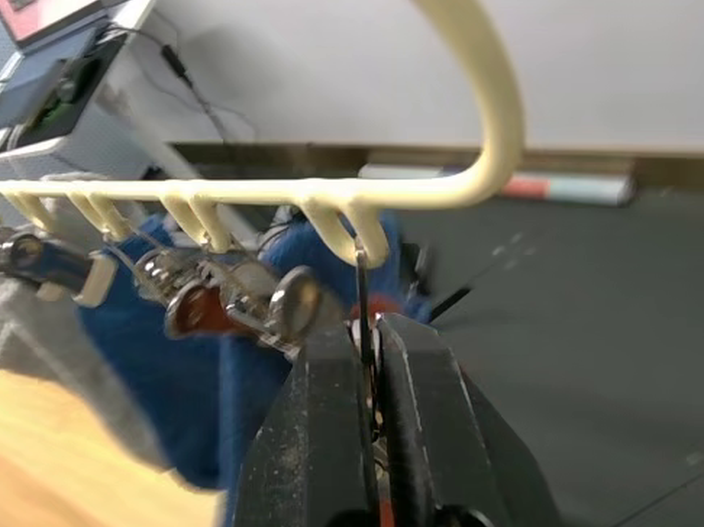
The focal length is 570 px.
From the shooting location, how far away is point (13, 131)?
3.510 ft

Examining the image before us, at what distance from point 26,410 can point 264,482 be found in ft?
1.95

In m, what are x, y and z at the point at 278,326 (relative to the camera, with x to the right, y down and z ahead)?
(-0.014, 0.012, 0.109)

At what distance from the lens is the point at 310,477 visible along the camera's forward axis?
62 mm

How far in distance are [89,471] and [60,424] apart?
3.08 inches

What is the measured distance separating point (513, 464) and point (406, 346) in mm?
23

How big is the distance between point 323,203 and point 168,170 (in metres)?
1.23

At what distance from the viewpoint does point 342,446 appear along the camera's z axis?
0.07 metres

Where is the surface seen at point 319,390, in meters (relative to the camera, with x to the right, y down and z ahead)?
(-0.004, 0.017, 0.074)

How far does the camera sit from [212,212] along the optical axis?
0.405ft

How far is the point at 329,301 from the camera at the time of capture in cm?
11.4

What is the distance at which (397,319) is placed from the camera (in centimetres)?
9.3

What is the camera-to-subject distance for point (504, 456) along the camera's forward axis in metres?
0.07

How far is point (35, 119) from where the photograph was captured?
1.05m
